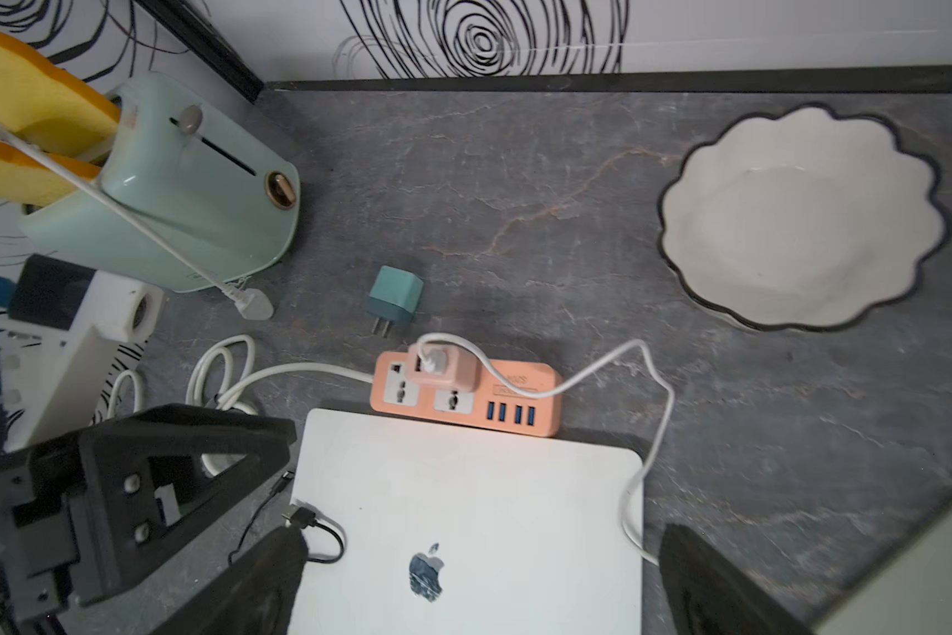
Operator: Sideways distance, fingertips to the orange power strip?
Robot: The side offset from the fingertips to the orange power strip works out to 0.5 cm to the right.
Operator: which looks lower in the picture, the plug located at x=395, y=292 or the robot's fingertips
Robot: In the picture, the robot's fingertips appear lower than the plug located at x=395, y=292.
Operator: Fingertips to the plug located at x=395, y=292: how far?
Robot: The straight-line distance between the gripper tips and the plug located at x=395, y=292 is 27.6 cm.
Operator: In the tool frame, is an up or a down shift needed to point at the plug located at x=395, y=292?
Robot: In the gripper's own frame, the vertical direction toward the plug located at x=395, y=292 is down.
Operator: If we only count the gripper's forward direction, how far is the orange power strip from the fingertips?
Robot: Projected onto the approach axis, the distance from the fingertips to the orange power strip comes to 16.4 cm.
